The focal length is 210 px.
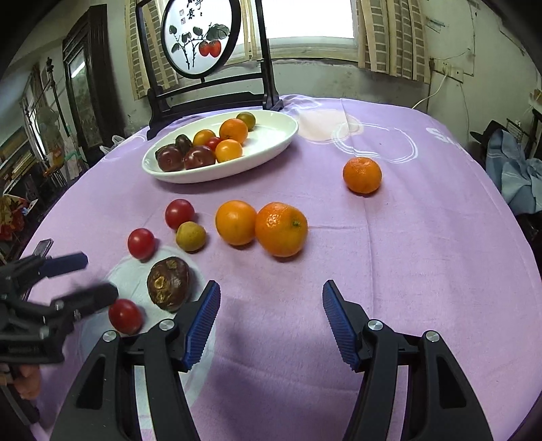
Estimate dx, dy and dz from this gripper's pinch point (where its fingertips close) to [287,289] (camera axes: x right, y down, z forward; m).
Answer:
(0.010, 0.006, 0.020)

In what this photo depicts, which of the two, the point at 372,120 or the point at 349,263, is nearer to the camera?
the point at 349,263

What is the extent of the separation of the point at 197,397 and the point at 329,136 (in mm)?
368

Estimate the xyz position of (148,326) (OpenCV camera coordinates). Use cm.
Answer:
(-9.8, 7.6, 13.3)

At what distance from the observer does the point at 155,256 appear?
18.1 cm

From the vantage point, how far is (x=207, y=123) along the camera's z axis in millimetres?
380

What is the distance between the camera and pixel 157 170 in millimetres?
274

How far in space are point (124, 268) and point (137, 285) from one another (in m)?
0.034

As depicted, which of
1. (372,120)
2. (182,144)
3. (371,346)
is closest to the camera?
(371,346)

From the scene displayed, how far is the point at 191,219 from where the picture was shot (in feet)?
0.636

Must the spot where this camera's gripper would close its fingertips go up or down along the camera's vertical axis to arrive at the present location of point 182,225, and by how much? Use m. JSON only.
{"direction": "up", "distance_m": 0.041}

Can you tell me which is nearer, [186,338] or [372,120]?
[186,338]

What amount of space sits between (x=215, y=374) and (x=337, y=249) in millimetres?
134

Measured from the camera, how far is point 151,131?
46.9 cm

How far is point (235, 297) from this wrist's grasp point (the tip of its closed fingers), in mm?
36

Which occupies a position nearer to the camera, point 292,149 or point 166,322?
point 166,322

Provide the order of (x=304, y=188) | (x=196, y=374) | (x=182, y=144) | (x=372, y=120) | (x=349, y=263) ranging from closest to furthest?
(x=196, y=374) < (x=349, y=263) < (x=304, y=188) < (x=182, y=144) < (x=372, y=120)

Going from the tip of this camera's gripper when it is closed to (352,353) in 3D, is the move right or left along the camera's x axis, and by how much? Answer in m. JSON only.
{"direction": "right", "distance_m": 0.030}

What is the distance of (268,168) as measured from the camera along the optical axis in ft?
0.864

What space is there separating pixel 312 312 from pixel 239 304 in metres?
0.052

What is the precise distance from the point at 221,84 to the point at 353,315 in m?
1.248

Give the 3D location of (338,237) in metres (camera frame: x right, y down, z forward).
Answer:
(0.058, 0.006, 0.176)

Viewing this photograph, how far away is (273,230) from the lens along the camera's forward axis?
0.151 metres

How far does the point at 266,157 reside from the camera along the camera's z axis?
238 millimetres

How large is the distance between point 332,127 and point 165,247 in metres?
0.325

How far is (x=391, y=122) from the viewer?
0.334 meters

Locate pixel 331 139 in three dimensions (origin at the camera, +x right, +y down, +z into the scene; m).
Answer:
(0.096, -0.146, 0.303)
